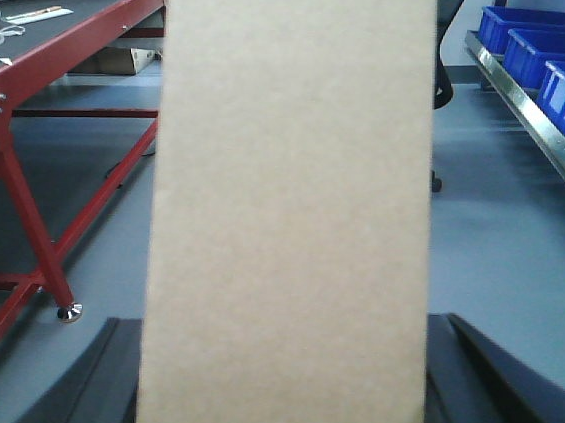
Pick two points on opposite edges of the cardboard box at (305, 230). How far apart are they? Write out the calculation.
Physical size ~ 4.6 cm
Endpoints: (151, 225), (428, 234)
Size in the image = sqrt((428 - 151)**2 + (234 - 225)**2) = 277 px
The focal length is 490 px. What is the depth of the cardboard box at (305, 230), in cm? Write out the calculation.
Distance = focal length * physical size / size in the image = 490 * 4.6 / 277 = 8.1 cm
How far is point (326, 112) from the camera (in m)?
0.085
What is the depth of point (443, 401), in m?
0.081
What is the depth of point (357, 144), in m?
0.084
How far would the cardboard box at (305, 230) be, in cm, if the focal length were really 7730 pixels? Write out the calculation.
Distance = focal length * physical size / size in the image = 7730 * 4.6 / 277 = 128.4 cm
